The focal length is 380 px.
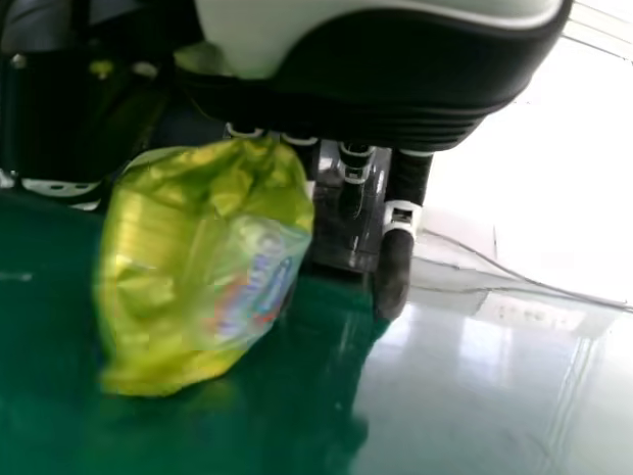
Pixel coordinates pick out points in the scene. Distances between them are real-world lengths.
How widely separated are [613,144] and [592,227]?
182 mm

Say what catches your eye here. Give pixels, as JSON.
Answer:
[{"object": "packet", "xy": [195, 266]}]

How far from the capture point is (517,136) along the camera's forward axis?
674 mm

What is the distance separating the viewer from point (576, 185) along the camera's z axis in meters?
0.644

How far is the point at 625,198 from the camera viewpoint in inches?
24.28

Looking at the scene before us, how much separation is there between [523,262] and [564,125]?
0.294 meters

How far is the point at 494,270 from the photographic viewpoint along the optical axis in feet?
2.145

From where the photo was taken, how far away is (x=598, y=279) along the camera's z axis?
622 millimetres

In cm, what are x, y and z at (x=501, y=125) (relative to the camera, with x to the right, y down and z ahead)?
(36.5, -22.3, 68.1)

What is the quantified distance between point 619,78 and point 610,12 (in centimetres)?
16.5

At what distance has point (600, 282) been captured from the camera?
2.033 ft

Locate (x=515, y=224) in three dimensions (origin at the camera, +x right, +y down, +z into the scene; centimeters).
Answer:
(37.9, -2.4, 66.8)

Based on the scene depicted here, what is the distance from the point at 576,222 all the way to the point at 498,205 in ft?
0.546

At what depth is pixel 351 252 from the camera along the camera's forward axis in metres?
0.235

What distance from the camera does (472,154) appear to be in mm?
694
